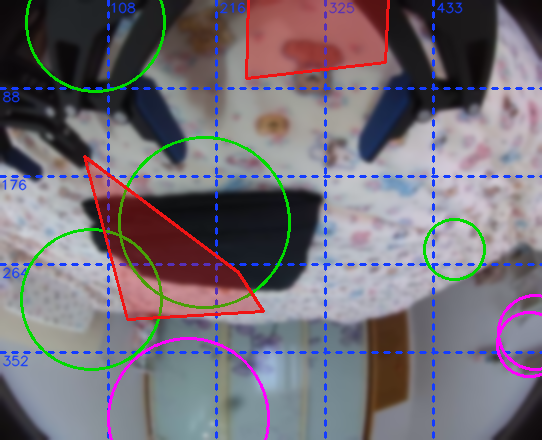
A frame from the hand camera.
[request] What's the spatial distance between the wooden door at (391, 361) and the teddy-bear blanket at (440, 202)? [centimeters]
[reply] 323.1
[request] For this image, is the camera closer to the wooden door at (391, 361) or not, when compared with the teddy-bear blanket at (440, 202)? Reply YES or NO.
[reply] NO
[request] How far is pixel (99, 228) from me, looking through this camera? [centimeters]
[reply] 21.9
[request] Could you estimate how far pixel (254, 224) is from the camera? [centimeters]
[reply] 20.9
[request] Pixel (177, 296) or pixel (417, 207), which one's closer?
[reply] pixel (417, 207)
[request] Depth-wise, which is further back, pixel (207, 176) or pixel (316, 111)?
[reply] pixel (207, 176)
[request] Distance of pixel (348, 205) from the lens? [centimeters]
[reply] 21.6
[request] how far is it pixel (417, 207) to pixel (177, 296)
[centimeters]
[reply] 79.1
